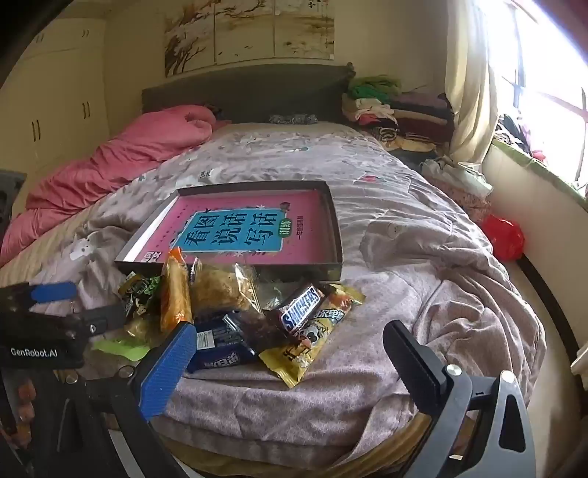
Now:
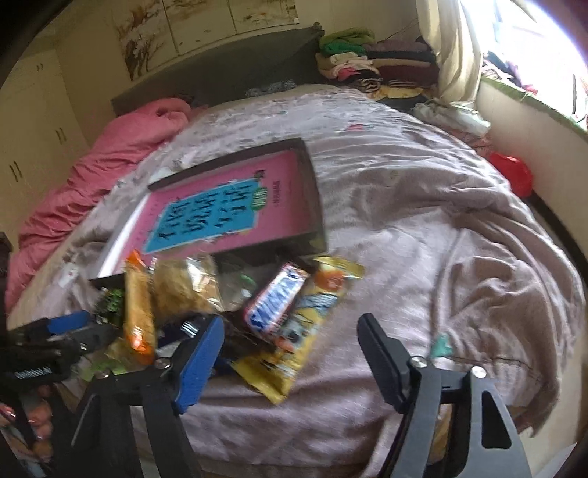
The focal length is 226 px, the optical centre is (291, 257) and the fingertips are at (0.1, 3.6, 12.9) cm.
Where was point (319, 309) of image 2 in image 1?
[331, 320]
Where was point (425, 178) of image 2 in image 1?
[422, 236]
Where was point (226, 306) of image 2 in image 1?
[261, 307]
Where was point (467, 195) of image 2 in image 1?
[454, 253]
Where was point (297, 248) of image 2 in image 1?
[319, 274]
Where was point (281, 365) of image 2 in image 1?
[300, 357]
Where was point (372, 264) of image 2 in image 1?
[371, 295]
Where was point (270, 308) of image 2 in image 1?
[298, 313]
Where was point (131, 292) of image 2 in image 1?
[174, 281]
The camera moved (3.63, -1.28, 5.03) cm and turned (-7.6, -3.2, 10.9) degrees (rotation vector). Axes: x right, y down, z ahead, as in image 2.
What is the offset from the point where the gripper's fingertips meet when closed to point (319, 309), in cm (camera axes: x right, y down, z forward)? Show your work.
Same point in image 1: (331, 320)
Lens distortion: too large to triangulate
Estimated depth ≈ 14.7 cm
Right of the camera = (x - centre x) * depth / focal length = (319 - 291) * 14.7 / 226 = 1.8 cm
Down from the camera = (y - centre y) * depth / focal length = (309 - 257) * 14.7 / 226 = 3.4 cm
Offset = (right, down, depth) - fingertips = (1.8, 3.4, 14.7) - (0.1, 3.6, 12.9) = (1.7, -0.2, 1.8) cm
Between the fingers? no
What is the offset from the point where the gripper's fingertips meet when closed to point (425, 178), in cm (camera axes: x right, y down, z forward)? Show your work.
Same point in image 1: (422, 236)
Lens distortion: too large to triangulate
Estimated depth ≈ 21.8 cm
Right of the camera ≈ 15.6 cm
Down from the camera ≈ -9.1 cm
Offset = (right, down, depth) - fingertips = (15.6, -9.1, 21.8) - (0.1, 3.6, 12.9) = (15.5, -12.7, 8.9) cm
Between the fingers? no
